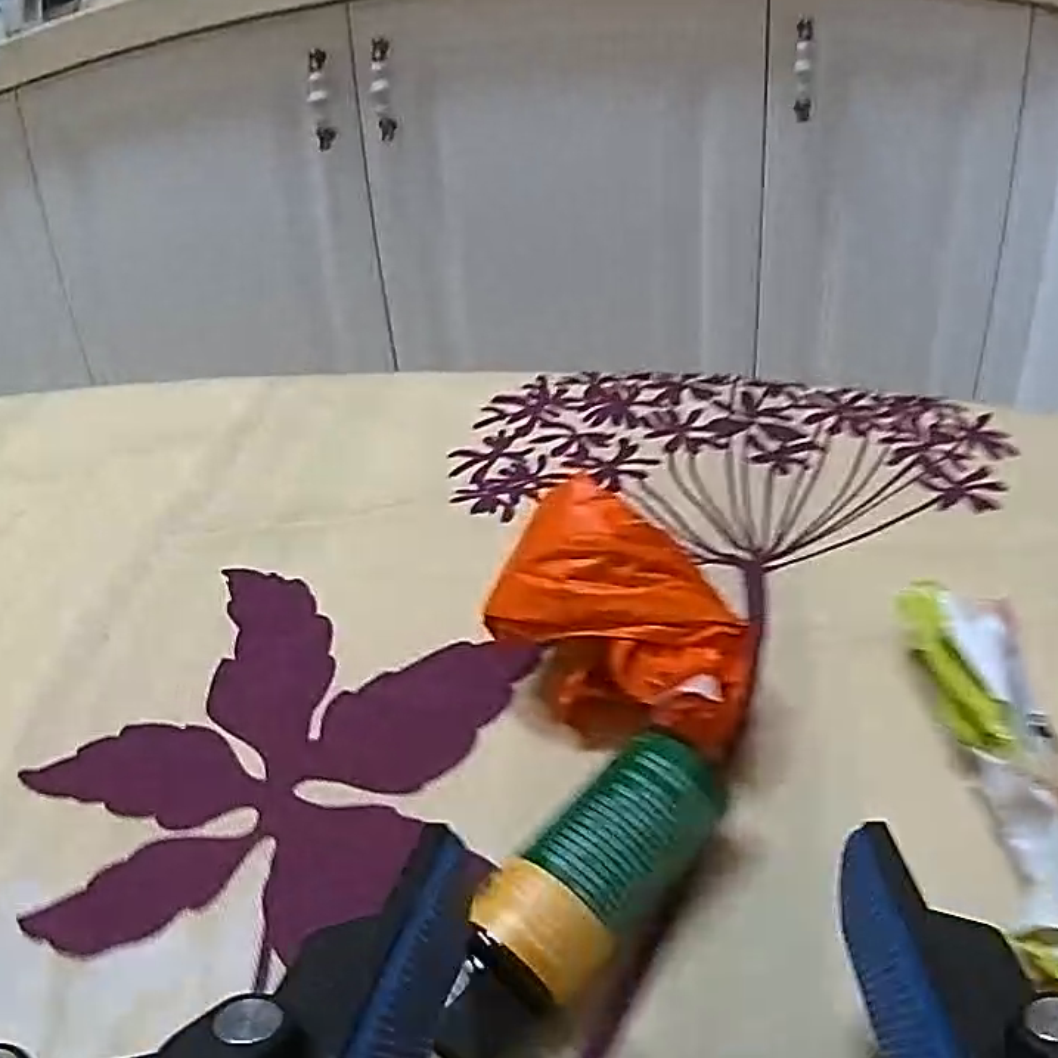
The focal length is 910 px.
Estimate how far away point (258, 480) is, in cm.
26.2
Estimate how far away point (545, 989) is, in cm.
13.2
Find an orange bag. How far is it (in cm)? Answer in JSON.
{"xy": [592, 583], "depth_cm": 17.3}
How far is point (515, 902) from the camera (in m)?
0.136
